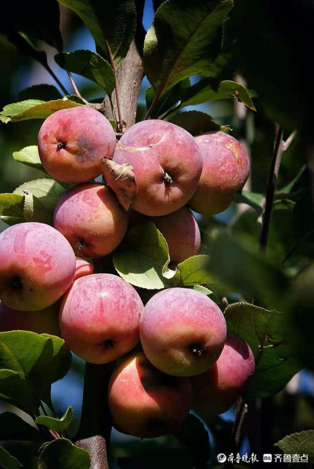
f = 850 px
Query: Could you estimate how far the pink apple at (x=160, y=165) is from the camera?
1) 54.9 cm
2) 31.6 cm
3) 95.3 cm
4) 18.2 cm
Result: 1
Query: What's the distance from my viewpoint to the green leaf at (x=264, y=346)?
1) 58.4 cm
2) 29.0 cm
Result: 1
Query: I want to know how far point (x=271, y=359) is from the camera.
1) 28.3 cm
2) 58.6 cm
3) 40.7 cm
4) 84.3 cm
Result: 2
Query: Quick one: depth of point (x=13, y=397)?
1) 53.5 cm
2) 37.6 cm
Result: 1
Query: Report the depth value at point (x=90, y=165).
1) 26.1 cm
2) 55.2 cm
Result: 2
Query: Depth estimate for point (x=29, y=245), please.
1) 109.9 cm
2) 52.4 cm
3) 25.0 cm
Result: 2
